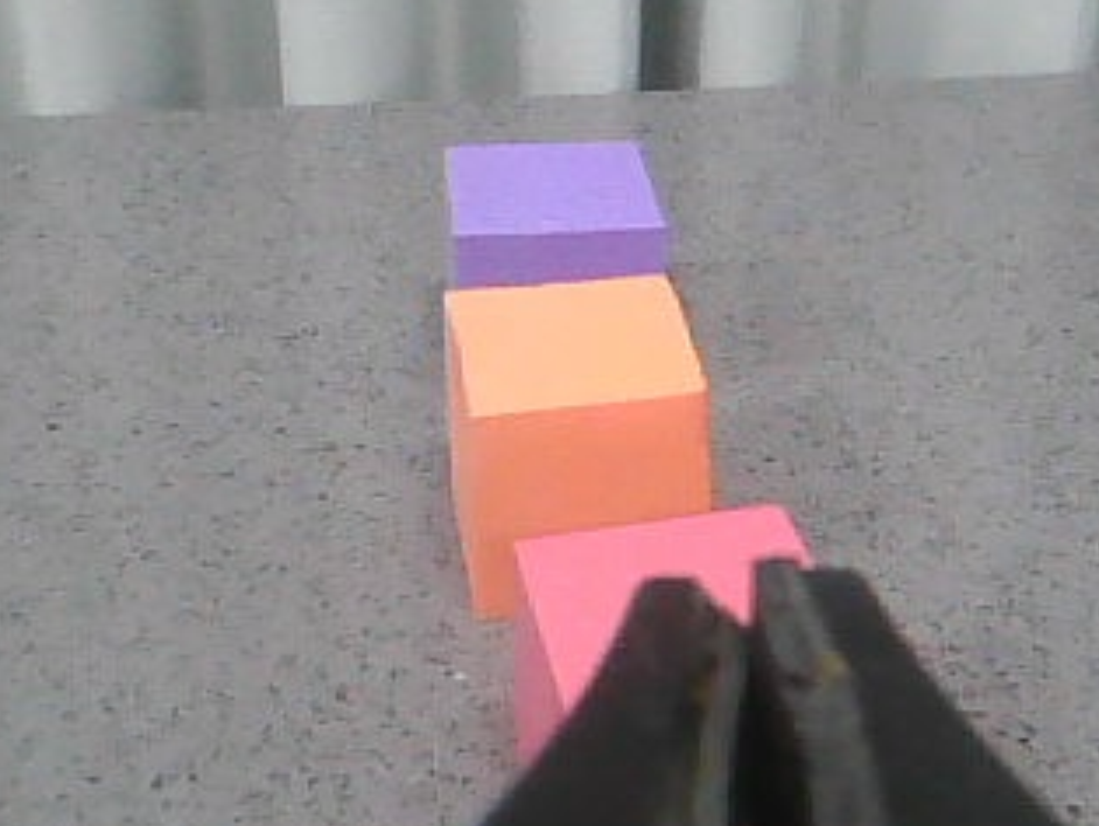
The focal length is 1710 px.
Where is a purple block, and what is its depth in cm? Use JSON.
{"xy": [540, 208], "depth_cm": 49.6}
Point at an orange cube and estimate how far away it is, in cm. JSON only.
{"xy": [579, 383], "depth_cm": 41.2}
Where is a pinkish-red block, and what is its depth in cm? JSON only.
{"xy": [579, 575], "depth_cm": 35.0}
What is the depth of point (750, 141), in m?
0.688
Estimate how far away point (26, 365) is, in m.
0.517
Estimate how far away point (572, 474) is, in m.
0.411
